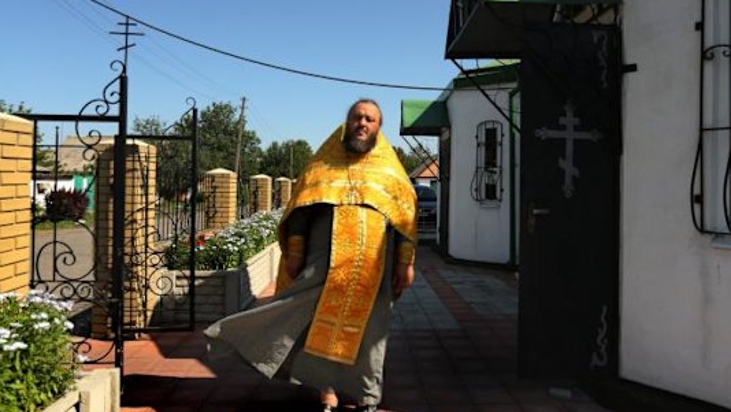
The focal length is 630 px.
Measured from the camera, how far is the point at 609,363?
4093 millimetres

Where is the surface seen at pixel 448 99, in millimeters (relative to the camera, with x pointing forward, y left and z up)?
(12573, -1652, 2128)

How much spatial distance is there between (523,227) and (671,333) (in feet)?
3.52

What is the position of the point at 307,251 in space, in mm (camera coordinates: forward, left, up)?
(3713, 340, -265)

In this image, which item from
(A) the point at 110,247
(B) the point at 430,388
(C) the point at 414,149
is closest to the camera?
(B) the point at 430,388

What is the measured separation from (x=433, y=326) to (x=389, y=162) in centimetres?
329

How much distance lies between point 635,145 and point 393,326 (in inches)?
135

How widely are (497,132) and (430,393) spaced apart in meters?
7.56

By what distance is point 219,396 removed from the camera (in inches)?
167

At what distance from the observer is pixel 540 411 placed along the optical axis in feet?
12.9

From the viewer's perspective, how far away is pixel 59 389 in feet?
8.59

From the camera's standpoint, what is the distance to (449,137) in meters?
12.8

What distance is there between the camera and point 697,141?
11.9 feet

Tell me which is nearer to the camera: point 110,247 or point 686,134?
point 686,134

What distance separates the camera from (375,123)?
3.62m

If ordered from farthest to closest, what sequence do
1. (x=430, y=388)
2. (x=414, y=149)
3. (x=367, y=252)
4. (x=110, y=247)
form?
(x=414, y=149)
(x=110, y=247)
(x=430, y=388)
(x=367, y=252)

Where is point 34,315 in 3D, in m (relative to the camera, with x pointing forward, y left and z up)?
(2.67, 1.38, -0.46)

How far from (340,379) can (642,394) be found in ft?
6.15

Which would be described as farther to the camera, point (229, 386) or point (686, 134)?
point (229, 386)

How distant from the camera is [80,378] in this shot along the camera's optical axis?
9.50 feet

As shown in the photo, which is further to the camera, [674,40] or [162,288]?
[162,288]

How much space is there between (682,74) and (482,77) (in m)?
7.36

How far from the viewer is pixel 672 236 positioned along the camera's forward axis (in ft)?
12.3
